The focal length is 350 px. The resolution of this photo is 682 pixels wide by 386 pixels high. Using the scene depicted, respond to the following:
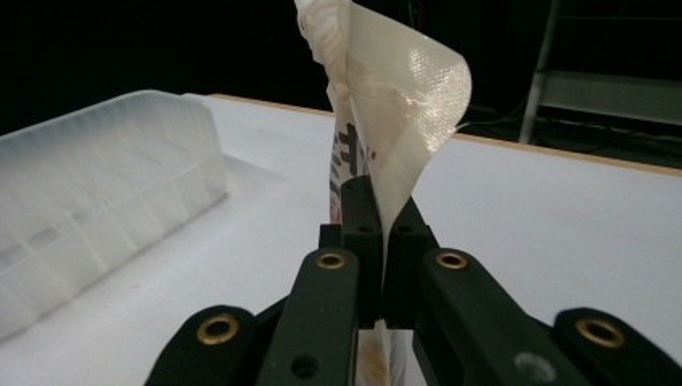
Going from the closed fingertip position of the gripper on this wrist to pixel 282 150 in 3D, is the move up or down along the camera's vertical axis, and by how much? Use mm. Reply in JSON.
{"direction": "up", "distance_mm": 58}

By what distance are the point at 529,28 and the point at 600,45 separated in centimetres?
29.3

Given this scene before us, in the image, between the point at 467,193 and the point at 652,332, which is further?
the point at 467,193

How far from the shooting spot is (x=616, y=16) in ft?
3.548

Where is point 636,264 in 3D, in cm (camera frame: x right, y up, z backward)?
(20.0, -4.9, -23.5)

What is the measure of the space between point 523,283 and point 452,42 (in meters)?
1.581

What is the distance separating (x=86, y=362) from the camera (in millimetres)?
217

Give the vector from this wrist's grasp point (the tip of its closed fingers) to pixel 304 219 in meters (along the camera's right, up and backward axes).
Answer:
(-0.040, -0.017, -0.199)

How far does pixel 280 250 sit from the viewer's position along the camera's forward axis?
0.282 metres

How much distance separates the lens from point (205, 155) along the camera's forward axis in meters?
0.316

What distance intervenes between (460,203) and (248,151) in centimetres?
25.9

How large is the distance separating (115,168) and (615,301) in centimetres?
44.5

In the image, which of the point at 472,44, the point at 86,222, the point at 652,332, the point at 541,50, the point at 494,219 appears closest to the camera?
the point at 652,332

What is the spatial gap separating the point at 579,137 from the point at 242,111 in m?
1.471

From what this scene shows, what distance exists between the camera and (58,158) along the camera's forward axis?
33.0cm

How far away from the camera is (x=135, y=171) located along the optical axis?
1.253ft

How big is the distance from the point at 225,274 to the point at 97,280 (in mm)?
102

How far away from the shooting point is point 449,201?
0.311 metres

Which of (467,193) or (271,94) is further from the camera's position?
(271,94)

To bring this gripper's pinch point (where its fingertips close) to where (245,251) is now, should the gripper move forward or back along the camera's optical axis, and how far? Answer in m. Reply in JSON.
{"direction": "forward", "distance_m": 0.172}

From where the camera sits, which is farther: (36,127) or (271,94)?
(271,94)

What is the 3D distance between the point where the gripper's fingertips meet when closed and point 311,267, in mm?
47

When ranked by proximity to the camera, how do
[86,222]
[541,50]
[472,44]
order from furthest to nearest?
1. [472,44]
2. [541,50]
3. [86,222]

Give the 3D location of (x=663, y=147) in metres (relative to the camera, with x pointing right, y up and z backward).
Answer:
(1.321, 0.186, -1.420)

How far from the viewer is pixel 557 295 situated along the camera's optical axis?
22.3 cm

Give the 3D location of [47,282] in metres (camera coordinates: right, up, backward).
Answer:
(-0.203, -0.062, -0.240)

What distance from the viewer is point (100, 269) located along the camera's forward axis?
10.57 inches
